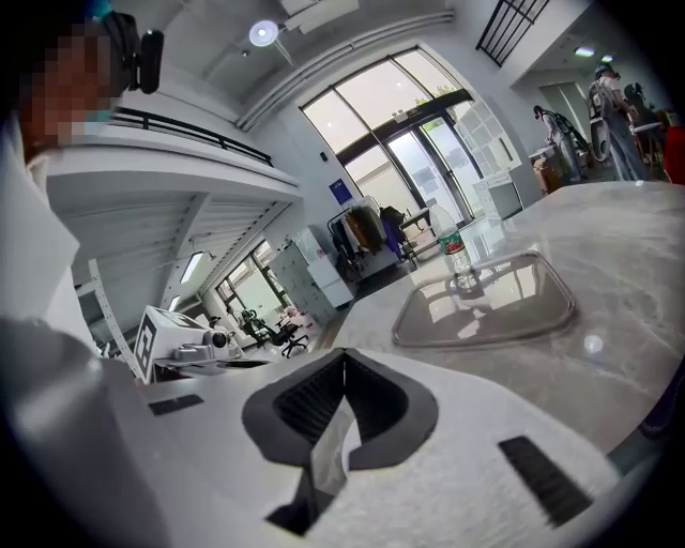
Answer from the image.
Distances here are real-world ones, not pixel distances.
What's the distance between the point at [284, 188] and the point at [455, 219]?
3.50 meters
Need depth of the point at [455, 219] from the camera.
2.97 meters
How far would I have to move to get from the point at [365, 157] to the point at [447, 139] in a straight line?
1.84 meters
